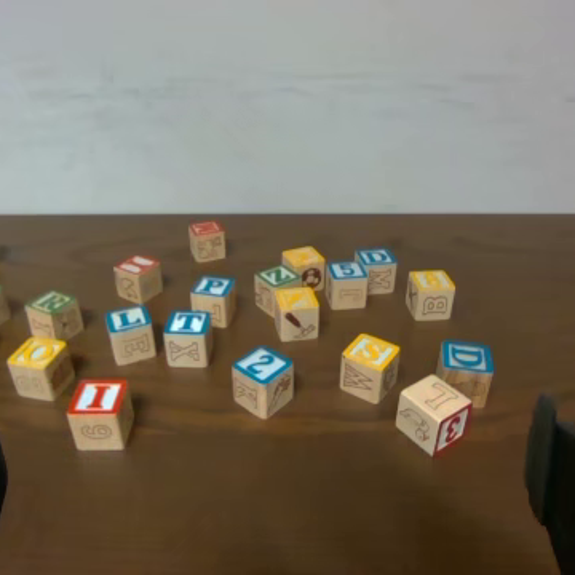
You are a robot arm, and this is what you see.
Q: Determine whether the yellow-faced cube @ (x=368, y=376) is within 20 inches of the end-effector fingertips. (Y/N)
A: Y.
